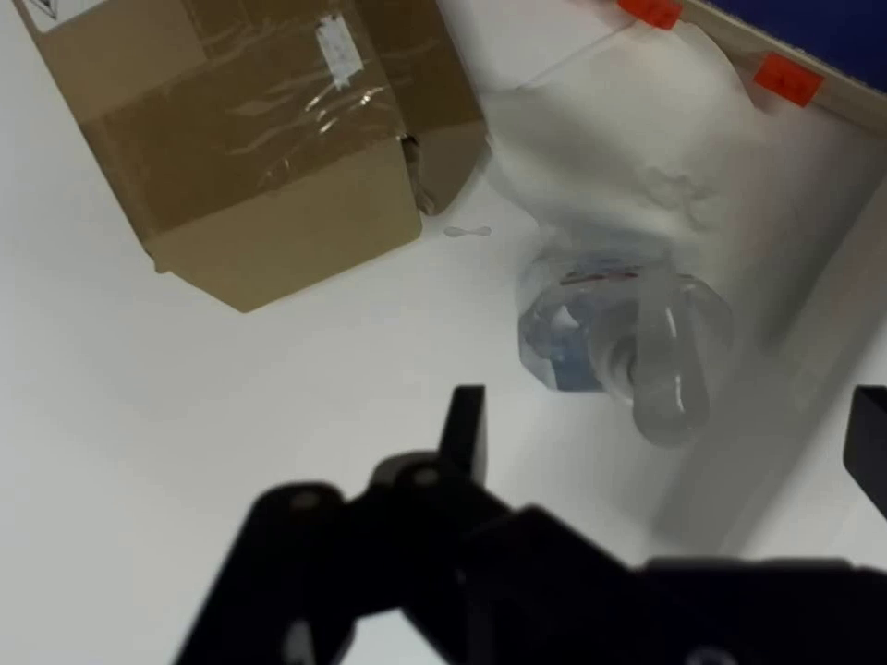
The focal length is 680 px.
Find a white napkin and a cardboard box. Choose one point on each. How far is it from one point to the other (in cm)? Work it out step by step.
White napkin: pixel (625, 128), depth ≈ 31.5 cm
Cardboard box: pixel (284, 176), depth ≈ 26.0 cm
Gap in the image plane ≈ 14.3 cm
Depth gap = 31.5 − 26.0 = 5.5 cm
Distance = √(gap in the image plane² + depth gap²) = √(14.3² + 5.5²) = 15.3 cm
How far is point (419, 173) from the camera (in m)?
0.266
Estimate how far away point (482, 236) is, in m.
0.325
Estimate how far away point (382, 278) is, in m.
0.328
